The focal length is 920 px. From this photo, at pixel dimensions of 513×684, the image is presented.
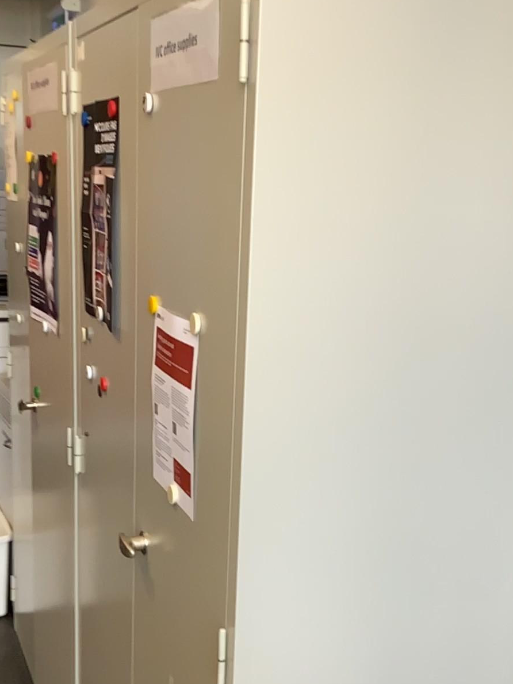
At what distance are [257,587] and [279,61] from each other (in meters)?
0.66

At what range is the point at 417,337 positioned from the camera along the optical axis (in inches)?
48.4

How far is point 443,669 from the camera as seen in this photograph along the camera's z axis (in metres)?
1.35

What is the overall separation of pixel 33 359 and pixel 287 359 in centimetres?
148

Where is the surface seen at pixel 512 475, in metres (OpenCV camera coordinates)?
(0.37, 0.19, 1.34)

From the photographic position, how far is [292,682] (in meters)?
1.25

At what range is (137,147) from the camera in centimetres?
156

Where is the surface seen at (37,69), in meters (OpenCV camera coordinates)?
(-0.53, -0.66, 2.25)

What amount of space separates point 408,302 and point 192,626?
58cm

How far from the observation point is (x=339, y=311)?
3.85 ft

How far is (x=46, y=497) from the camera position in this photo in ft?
7.93

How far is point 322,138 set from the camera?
112 cm

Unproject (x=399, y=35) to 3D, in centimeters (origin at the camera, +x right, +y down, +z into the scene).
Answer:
(17, -37, 113)

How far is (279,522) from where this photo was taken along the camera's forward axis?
3.93 ft

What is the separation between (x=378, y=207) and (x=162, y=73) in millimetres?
441

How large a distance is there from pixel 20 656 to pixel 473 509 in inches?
81.5

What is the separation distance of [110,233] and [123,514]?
1.75ft

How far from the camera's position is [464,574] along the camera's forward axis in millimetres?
1335
